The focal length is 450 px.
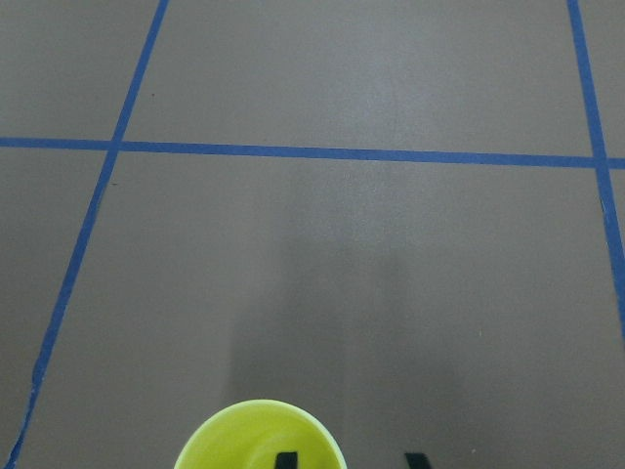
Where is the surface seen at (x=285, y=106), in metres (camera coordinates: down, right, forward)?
(-0.112, -0.024, 0.399)

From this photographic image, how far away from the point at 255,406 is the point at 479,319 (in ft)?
0.577

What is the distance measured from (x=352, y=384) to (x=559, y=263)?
171 millimetres

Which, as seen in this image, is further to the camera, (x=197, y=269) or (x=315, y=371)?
(x=197, y=269)

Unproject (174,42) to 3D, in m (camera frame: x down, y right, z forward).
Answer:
(-0.187, -0.136, 0.442)

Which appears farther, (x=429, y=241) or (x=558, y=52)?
(x=558, y=52)

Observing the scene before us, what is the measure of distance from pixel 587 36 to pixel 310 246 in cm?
31.5

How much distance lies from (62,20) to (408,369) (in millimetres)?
483

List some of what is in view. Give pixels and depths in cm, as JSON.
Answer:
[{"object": "yellow cup", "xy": [259, 440], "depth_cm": 23.0}]

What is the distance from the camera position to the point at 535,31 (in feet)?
1.339

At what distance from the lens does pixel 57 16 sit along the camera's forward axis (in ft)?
1.549

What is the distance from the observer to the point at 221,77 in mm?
419

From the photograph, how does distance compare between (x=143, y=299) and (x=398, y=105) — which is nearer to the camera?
(x=143, y=299)

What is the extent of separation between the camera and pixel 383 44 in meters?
0.418

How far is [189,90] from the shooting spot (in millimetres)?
416

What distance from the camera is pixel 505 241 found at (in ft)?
1.089

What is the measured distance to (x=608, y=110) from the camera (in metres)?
0.368

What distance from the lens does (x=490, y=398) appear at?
29.1 cm
